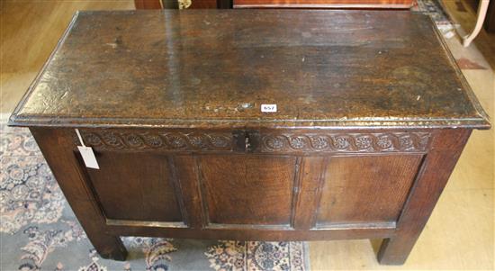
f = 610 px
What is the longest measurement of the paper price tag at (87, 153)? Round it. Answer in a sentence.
My estimate is 0.1 metres.
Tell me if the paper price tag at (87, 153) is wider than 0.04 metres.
nope
